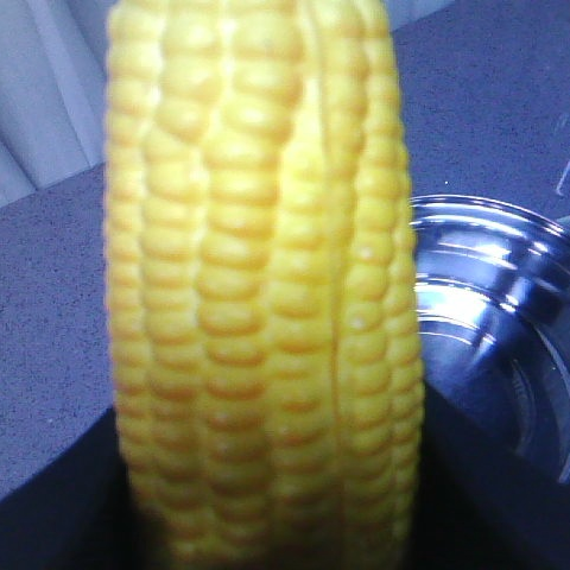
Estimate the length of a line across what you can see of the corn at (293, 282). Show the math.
True size ~ 4.4 cm
Opposite edges: (106, 289), (413, 279)
Size in the image = sqrt((413 - 106)**2 + (289 - 279)**2) = 307 px
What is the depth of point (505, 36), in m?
0.732
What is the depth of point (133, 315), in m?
0.080
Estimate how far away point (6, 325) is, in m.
0.507
